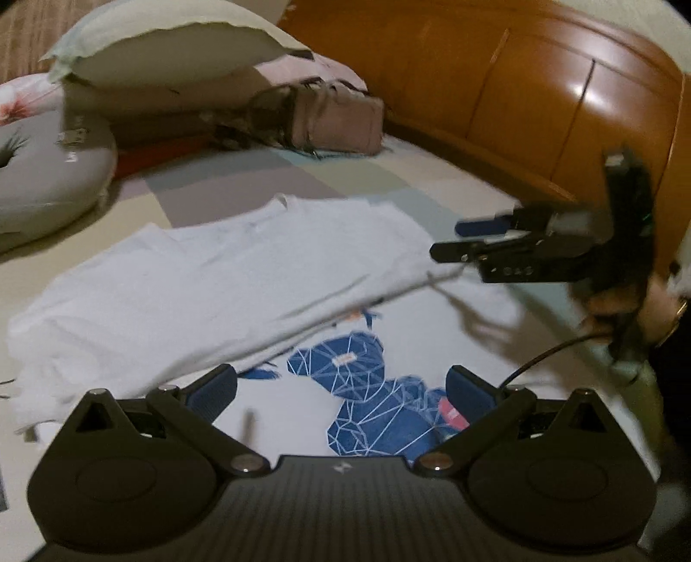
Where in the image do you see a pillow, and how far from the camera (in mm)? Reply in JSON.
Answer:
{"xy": [168, 52], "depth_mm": 311}

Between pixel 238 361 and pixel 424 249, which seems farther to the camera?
pixel 424 249

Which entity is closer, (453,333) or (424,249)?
(453,333)

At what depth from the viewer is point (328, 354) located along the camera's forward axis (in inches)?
8.40

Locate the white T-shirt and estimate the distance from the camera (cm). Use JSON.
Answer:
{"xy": [242, 277], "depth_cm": 24.9}

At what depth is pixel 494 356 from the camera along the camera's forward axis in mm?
245

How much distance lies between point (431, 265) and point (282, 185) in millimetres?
240

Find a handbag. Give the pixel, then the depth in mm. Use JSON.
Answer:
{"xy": [332, 126], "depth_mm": 587}

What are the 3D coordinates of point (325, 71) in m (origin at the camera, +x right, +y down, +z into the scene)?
(-0.046, -0.573, 0.695)

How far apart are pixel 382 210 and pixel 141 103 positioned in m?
0.468

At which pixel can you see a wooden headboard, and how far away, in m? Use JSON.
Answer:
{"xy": [539, 95], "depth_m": 0.578}

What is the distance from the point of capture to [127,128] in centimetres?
42.9

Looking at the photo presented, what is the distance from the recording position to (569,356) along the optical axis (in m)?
0.264

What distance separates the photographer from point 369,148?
2.104 ft

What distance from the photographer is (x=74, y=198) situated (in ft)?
0.810

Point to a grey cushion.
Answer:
(47, 173)

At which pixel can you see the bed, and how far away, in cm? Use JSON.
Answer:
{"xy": [435, 173], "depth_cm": 65.6}

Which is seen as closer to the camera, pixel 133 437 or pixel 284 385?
pixel 133 437

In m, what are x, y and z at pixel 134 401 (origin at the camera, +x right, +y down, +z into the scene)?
(-0.068, 0.035, 0.084)

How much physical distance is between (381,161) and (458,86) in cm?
39.1

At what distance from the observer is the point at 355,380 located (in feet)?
0.661

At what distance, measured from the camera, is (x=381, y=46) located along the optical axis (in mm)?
840

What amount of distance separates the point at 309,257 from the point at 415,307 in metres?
0.103
